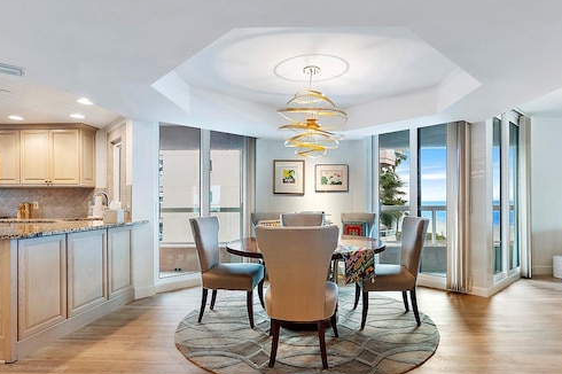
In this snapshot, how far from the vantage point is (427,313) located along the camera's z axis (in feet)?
11.5

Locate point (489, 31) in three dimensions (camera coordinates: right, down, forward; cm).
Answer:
(123, -91, 201)

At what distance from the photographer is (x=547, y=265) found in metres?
5.25

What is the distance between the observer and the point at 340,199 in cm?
580

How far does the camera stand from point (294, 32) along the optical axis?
2.70m

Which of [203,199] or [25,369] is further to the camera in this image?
[203,199]

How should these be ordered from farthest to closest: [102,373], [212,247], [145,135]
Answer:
[145,135] > [212,247] > [102,373]

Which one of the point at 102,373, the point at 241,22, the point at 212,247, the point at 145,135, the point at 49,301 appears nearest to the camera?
the point at 241,22

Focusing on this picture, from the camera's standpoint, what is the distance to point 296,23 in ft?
6.69

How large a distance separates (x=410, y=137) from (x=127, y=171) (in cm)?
389

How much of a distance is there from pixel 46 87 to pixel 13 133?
7.32ft

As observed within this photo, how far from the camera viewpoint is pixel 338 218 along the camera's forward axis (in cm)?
579

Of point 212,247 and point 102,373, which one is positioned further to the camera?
point 212,247

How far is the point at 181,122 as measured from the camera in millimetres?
4546

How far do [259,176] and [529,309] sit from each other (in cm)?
412

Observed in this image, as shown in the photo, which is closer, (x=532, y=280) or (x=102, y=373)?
(x=102, y=373)

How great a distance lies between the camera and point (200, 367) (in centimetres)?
247

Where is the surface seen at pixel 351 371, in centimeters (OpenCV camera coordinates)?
(49, 127, 233)

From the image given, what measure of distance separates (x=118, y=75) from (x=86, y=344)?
2.21 metres

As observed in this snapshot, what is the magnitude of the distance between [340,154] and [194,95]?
2659 mm

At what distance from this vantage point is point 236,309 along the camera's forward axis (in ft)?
12.3

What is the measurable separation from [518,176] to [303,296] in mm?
4627

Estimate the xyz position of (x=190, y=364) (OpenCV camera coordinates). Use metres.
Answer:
(-0.65, 1.29, 2.54)
